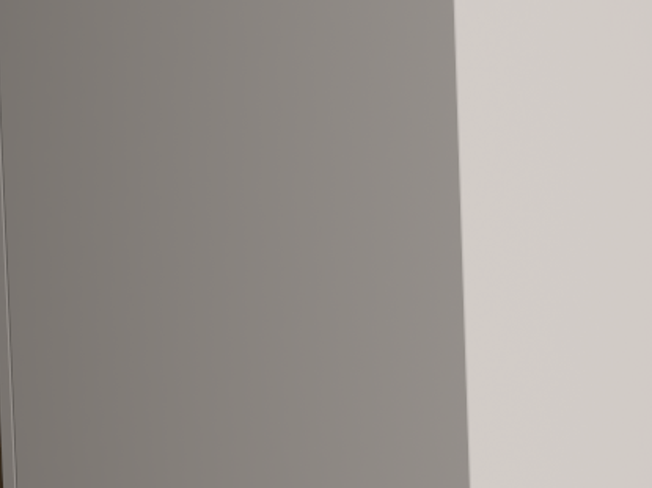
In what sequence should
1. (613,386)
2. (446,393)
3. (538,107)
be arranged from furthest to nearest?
(613,386), (538,107), (446,393)

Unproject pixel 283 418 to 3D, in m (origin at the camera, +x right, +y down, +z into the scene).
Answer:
(-0.05, 0.20, 1.56)

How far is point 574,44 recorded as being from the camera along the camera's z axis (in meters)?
1.98

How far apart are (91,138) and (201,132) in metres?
0.15

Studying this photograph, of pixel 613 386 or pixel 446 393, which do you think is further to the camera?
pixel 613 386

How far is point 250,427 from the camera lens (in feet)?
5.16

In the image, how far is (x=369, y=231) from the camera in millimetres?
1517

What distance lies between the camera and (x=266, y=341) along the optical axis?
156 cm

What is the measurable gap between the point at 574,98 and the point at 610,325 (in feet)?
1.25

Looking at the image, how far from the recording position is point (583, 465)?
1.97m

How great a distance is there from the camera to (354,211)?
4.99ft

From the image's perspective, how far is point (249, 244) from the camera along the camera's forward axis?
1.57 m

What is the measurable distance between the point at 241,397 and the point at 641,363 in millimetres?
1012

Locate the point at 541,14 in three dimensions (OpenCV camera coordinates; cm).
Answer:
(27, -29, 182)

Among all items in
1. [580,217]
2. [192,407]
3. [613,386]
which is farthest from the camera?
[613,386]

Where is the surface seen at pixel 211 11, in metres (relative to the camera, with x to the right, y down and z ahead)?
(-0.13, -0.26, 1.59)

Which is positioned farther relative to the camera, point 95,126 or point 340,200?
point 95,126

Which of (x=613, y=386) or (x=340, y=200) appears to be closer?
(x=340, y=200)

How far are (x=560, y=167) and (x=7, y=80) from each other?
73cm

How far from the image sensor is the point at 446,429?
4.88 ft

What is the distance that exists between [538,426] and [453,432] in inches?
11.3

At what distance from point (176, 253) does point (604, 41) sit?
871 millimetres

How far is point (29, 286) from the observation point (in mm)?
1686
